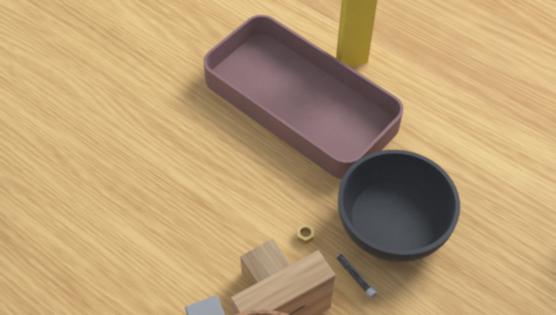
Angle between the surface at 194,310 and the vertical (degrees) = 90
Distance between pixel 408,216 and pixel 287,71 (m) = 0.178
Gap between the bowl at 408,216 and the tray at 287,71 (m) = 0.006
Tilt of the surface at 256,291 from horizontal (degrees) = 0
